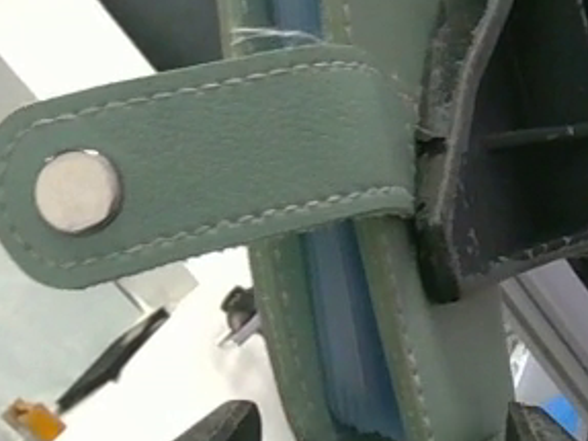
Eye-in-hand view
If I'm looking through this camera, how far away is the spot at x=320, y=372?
The spot at x=320, y=372 sits about 12.6 cm away.

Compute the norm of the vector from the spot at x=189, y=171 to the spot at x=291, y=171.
Best guess: 1.2 cm.

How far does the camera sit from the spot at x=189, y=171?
That's 11.0 cm.

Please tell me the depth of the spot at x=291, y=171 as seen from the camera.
Looks like 11.2 cm.

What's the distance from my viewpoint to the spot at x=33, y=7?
Approximately 357.6 cm.

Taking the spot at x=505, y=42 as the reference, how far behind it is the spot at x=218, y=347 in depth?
The spot at x=218, y=347 sits 308.9 cm further back.

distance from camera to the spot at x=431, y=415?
Close to 12.2 cm.

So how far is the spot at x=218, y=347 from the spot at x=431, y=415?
About 319.9 cm.

